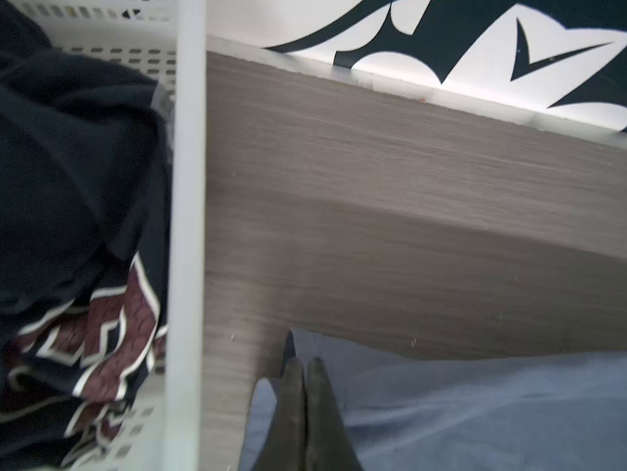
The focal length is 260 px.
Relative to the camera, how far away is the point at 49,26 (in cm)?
20.5

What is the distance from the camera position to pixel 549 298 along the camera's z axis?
0.25 meters

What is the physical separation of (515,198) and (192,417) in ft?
1.01

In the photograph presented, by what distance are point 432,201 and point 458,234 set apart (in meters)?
0.04

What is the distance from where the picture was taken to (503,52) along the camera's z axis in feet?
0.83

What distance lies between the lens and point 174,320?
0.10 m

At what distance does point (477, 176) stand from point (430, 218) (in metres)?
0.07

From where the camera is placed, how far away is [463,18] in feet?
0.75

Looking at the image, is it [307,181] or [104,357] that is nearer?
[104,357]

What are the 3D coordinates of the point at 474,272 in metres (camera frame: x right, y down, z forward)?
(0.144, 0.031, 0.245)

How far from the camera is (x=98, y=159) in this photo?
0.404 ft

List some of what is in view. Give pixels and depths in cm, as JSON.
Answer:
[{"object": "white perforated basket", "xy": [184, 204], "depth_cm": 11.1}]

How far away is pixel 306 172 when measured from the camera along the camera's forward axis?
9.38 inches

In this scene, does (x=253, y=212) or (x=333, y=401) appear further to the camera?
(x=253, y=212)

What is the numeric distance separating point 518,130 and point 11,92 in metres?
0.39

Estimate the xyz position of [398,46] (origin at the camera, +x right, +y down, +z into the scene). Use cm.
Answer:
(8.3, -17.5, 25.9)

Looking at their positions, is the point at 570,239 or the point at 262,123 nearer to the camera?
the point at 262,123

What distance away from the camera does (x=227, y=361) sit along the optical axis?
0.20 m
